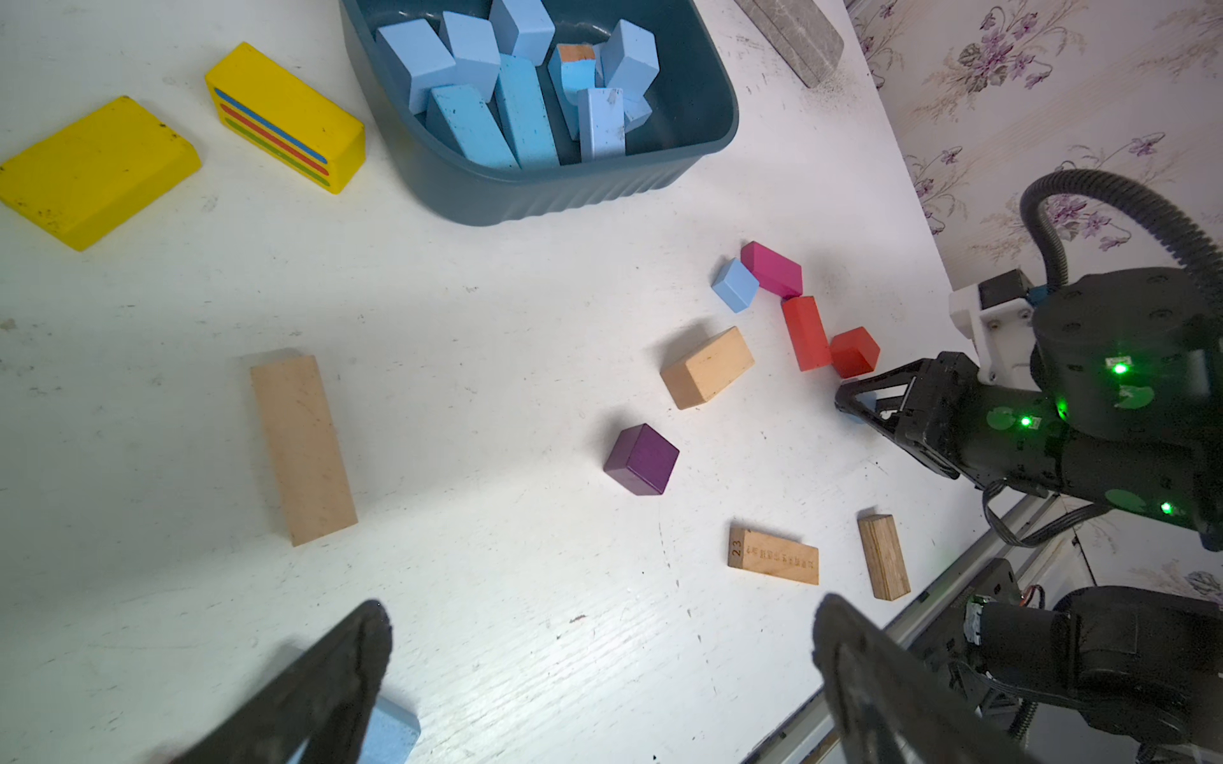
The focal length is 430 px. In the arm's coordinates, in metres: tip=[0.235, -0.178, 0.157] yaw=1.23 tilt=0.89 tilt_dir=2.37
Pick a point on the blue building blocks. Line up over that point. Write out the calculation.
Blue building blocks: pixel (522, 127)
Spot straight below the gripper: (472, 566)
Offset right in the image ≈ 0.004 m
Offset up in the image ≈ 0.248 m
Image right, in the arm's axes = (cos(yaw), sin(yaw)) = (cos(1.23), sin(1.23)) = (0.334, 0.942)
Image up, in the arm's axes = (-sin(yaw), cos(yaw)) = (-0.942, 0.334)
Move = offset right × image right + offset up × image up = 0.004 × (0.334, 0.942) + 0.248 × (-0.942, 0.334) = (-0.232, 0.087) m
Target = tip + move = (0.235, -0.178) + (-0.232, 0.087) = (0.003, -0.091) m
Length of the move = √((-0.232)² + 0.087²) = 0.248 m
Lined up already (within 0.02 m)? 0.248 ≥ 0.02, so no
